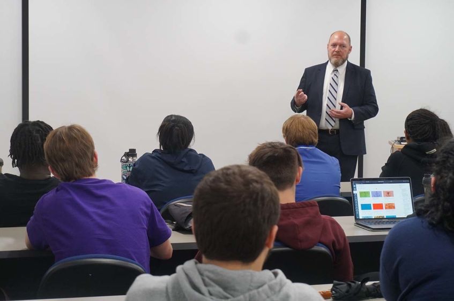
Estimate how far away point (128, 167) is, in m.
4.045
